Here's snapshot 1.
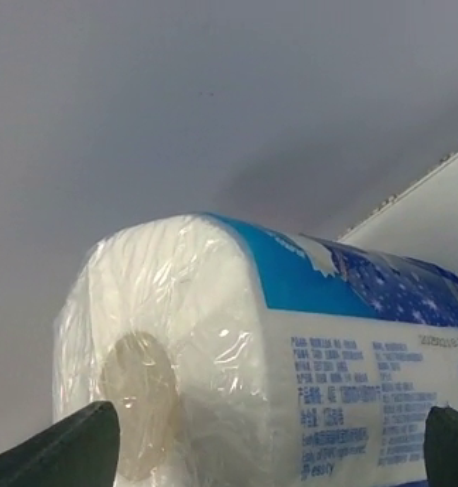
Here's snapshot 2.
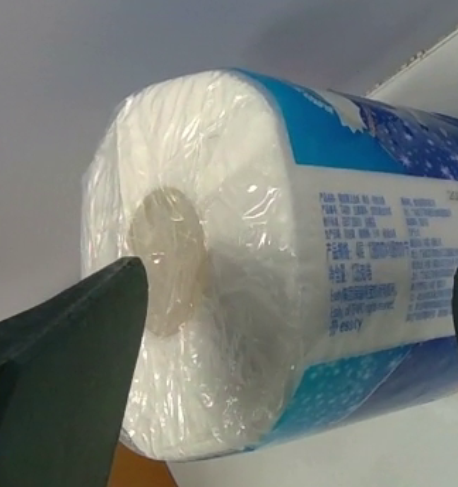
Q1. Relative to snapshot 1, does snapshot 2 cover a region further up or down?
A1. down

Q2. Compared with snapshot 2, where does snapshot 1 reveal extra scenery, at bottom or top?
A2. top

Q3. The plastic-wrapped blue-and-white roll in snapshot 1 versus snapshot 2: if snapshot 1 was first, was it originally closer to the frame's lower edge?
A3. yes

